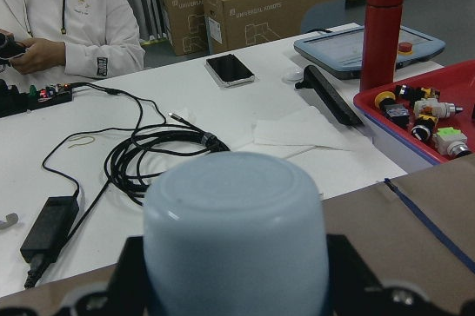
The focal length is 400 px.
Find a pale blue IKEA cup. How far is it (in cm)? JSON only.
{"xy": [235, 246], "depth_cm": 10.7}
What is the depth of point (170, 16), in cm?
287.5
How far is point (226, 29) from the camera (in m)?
2.56
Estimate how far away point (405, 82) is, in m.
0.78
